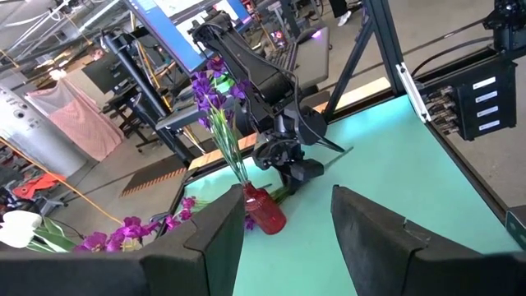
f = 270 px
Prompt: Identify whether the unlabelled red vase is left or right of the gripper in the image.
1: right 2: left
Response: 2

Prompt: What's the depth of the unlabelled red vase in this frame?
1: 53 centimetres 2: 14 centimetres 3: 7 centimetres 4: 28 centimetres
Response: 1

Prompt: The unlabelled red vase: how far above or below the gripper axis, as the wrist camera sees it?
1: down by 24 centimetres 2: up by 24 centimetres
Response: 1

